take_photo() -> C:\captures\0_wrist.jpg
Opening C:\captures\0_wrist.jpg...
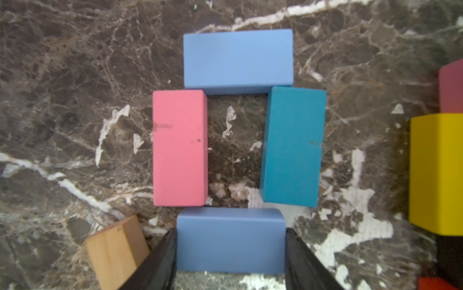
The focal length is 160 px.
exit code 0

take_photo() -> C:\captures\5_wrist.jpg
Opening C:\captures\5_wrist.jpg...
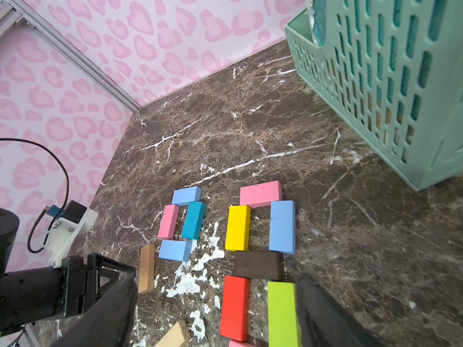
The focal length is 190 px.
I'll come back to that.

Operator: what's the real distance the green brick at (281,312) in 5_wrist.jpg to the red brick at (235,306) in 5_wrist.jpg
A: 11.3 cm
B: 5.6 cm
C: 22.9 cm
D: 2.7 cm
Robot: B
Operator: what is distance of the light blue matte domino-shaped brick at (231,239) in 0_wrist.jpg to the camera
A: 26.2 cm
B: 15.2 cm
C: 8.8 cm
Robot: C
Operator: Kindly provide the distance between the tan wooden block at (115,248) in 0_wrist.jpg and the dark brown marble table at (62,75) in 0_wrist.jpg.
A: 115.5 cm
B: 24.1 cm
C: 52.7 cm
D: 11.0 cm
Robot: D
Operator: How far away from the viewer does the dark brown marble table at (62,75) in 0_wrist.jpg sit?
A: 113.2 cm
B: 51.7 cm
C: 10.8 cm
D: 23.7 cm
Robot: C
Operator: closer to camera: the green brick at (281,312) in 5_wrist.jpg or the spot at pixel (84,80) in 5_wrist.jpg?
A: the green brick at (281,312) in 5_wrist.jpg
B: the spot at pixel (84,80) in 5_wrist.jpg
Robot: A
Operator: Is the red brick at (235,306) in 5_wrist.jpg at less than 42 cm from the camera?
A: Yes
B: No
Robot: A
